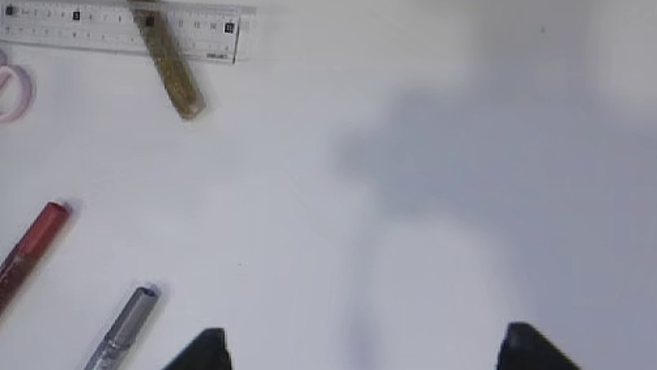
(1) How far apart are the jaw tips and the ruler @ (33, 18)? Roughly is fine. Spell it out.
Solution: Thirty-five centimetres.
